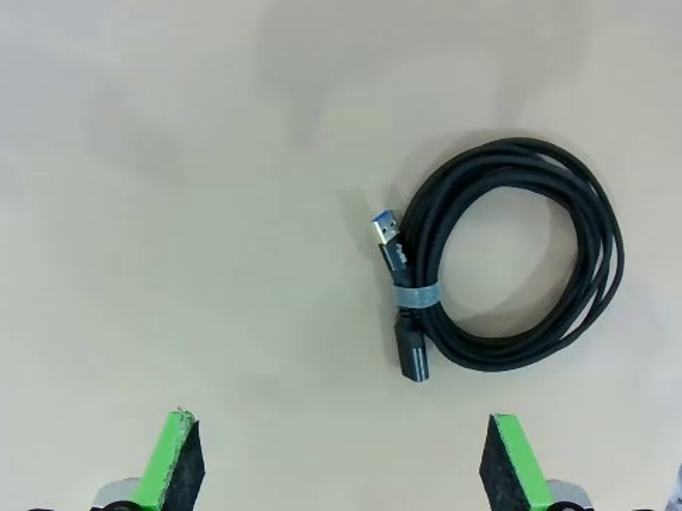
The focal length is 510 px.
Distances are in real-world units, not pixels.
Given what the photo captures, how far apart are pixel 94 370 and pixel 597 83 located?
31.8 cm

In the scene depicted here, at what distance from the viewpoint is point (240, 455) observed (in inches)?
10.91

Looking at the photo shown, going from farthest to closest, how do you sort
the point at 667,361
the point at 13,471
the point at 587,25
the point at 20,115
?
the point at 667,361 > the point at 13,471 > the point at 587,25 > the point at 20,115

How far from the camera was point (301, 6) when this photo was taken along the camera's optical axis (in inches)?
8.57

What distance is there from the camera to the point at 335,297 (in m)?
0.258

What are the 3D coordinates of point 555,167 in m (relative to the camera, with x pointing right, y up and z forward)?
(0.107, 0.045, 0.236)

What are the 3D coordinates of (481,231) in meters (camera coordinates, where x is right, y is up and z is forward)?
(0.073, 0.013, 0.259)

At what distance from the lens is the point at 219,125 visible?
0.228 metres

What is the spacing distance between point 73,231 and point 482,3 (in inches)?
9.21

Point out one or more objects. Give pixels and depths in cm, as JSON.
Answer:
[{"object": "coil", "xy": [514, 251], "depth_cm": 26.4}]

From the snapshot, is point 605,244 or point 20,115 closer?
point 20,115

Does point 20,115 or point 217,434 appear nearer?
point 20,115

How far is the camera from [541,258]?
10.53 inches

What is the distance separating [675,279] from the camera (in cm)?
28.5

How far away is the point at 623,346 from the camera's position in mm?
293

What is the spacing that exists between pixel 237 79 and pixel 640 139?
225 millimetres

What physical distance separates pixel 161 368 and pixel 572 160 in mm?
245

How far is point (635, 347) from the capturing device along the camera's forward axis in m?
0.295
